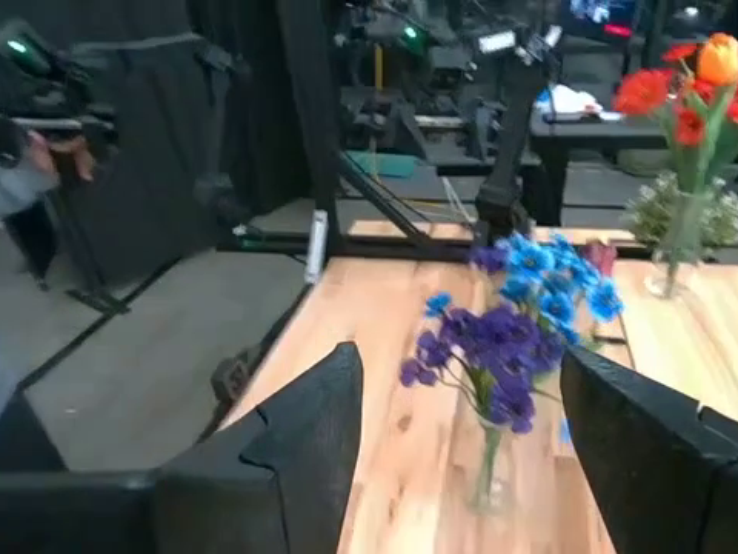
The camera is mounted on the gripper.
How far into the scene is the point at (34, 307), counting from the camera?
Somewhere near 2.748 meters.

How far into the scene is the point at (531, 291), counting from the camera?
Somewhere near 0.384 meters.

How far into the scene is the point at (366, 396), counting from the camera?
Somewhere near 0.733 meters.

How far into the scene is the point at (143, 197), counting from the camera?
Somewhere near 2.736 meters.

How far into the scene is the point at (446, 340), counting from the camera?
Somewhere near 0.401 meters.

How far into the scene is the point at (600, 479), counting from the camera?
Somewhere near 0.084 meters.

